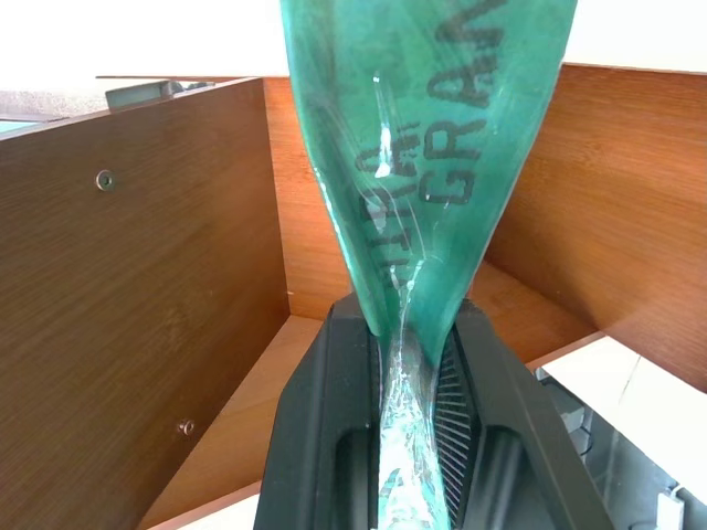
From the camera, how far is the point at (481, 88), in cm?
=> 6.7 centimetres
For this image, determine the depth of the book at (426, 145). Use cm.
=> 6.8 centimetres
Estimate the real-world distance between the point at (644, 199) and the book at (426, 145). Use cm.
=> 29.5 centimetres
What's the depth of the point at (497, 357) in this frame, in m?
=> 0.071 metres
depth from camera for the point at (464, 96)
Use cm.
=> 6.7 centimetres
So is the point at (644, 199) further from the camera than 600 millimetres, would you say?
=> No
